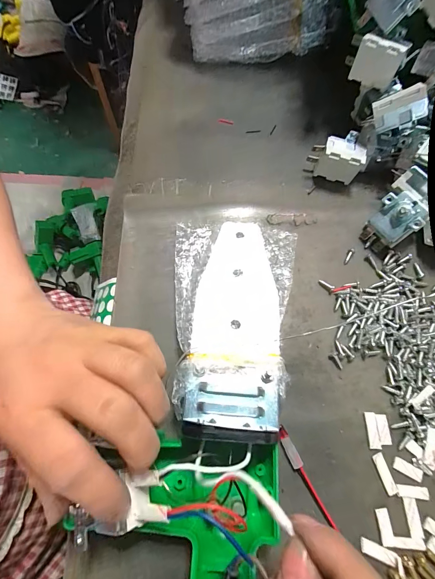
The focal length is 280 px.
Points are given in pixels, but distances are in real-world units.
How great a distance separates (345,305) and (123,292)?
0.579 feet

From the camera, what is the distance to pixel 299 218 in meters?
0.255

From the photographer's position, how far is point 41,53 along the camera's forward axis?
1.293 meters

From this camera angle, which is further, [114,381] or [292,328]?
[292,328]

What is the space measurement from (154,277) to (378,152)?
8.86 inches

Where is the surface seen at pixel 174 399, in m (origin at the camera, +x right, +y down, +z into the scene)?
(-0.026, 0.068, 0.175)

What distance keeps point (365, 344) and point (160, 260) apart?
0.570 ft

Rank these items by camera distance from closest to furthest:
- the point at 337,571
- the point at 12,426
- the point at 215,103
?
the point at 337,571 < the point at 12,426 < the point at 215,103

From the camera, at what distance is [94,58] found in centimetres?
89.6

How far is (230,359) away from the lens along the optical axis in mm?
185

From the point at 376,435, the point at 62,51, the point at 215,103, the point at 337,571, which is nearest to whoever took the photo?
the point at 337,571

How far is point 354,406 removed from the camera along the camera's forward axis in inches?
7.91

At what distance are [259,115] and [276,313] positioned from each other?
0.221 m

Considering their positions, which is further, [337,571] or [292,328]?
[292,328]

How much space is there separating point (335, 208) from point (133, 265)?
0.614 feet

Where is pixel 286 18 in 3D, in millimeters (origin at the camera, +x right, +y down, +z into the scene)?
(72, -284, 298)

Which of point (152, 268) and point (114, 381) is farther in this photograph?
point (152, 268)

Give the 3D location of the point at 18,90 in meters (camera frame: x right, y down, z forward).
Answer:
(-0.941, -0.941, 1.345)

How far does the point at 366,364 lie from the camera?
21.2cm

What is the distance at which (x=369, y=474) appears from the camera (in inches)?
7.35

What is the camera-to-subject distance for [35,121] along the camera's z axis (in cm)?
137.9

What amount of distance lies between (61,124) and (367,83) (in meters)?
1.546

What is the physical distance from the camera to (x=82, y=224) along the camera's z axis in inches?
39.76
